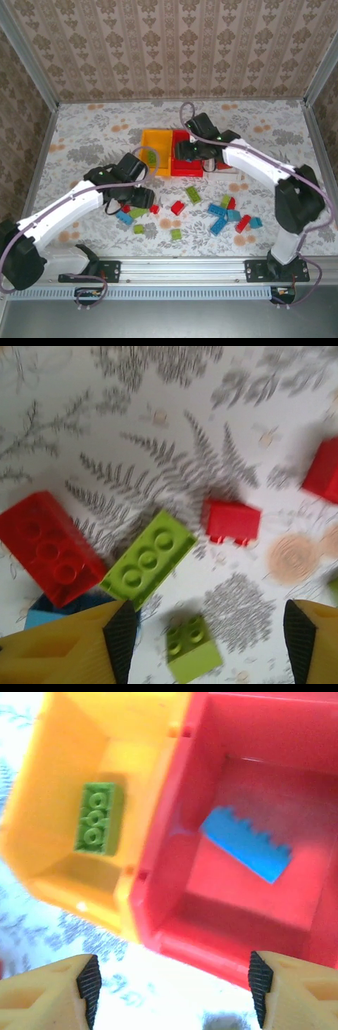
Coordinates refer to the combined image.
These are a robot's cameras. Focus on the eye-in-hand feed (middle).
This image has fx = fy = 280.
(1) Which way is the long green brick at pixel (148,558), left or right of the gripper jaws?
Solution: left
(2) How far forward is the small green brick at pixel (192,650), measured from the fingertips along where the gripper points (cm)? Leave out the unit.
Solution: 5.1
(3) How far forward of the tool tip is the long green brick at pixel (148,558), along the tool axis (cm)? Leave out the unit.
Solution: 8.4
